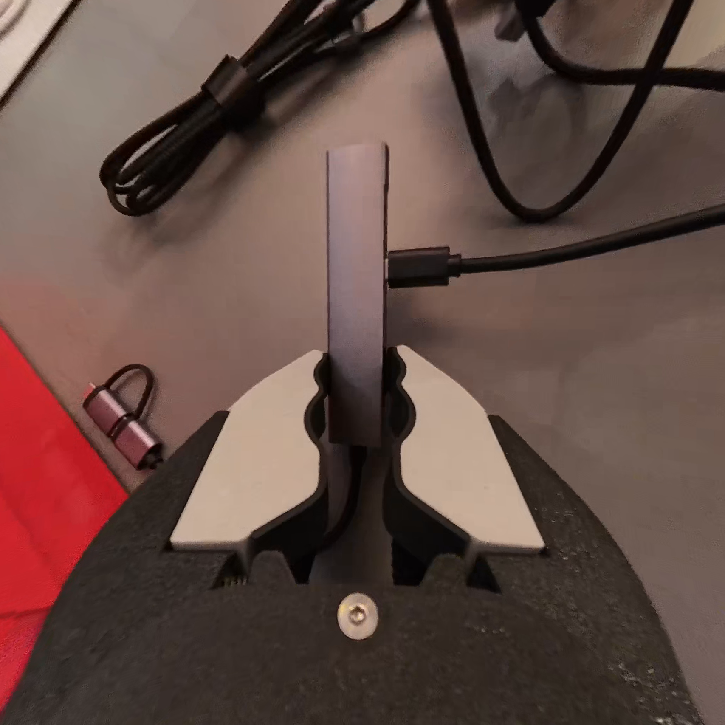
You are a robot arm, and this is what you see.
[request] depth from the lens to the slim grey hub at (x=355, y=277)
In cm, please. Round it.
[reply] About 12 cm
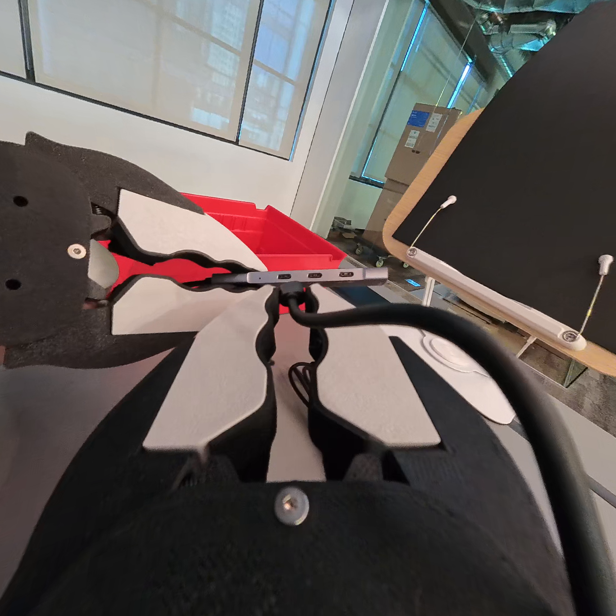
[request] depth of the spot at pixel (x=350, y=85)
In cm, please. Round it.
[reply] About 294 cm
